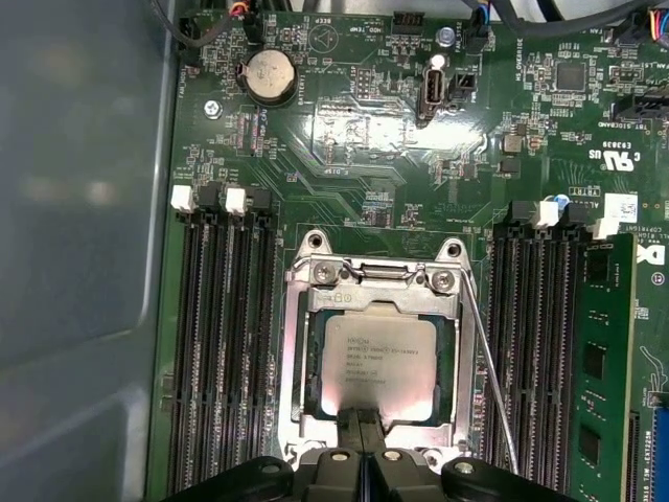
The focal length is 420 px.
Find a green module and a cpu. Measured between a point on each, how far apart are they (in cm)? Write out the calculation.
Green module: pixel (602, 365), depth ~ 14.3 cm
Cpu: pixel (377, 363), depth ~ 15.9 cm
Gap across the image ~ 7.7 cm
Depth gap = 15.9 - 14.3 = 1.6 cm
Total distance = sqrt(gap across the image**2 + depth gap**2) = sqrt(7.7**2 + 1.6**2) = 7.9 cm
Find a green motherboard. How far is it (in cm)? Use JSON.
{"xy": [345, 146], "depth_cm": 17.0}
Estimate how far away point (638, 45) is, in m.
0.17
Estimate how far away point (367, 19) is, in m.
0.17
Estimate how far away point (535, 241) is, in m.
0.16
